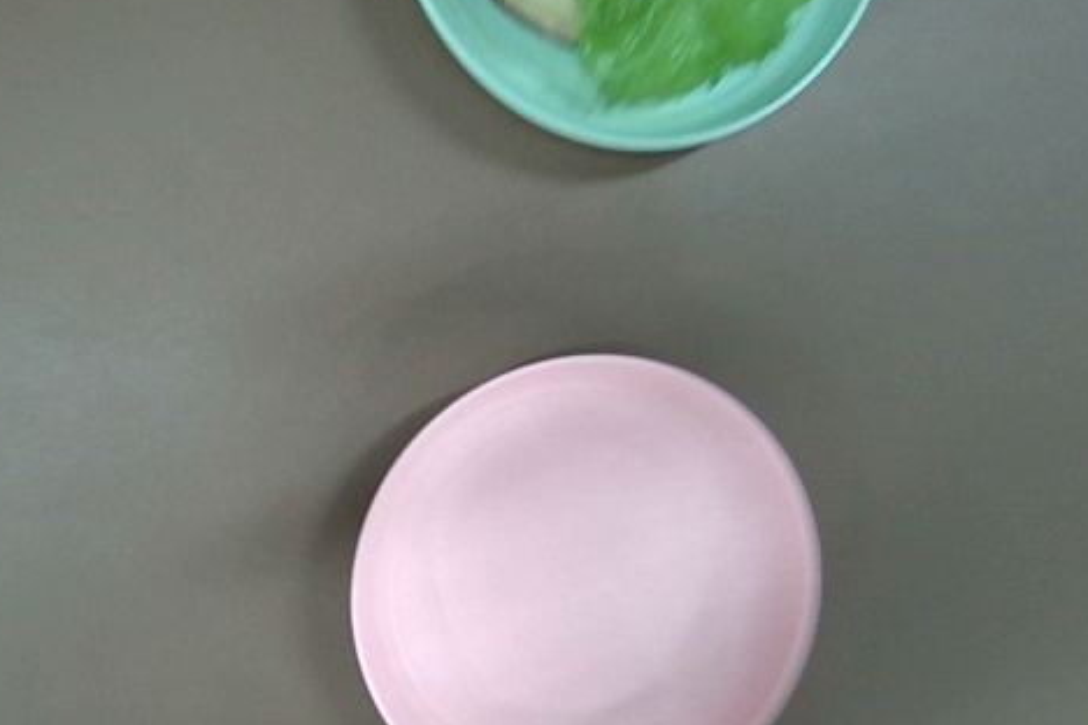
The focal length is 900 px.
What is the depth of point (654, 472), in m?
0.394
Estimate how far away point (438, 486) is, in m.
0.383
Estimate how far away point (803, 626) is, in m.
0.388
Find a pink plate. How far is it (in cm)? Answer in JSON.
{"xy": [584, 603], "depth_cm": 40.1}
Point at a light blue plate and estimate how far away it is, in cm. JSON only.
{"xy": [533, 73], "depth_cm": 35.8}
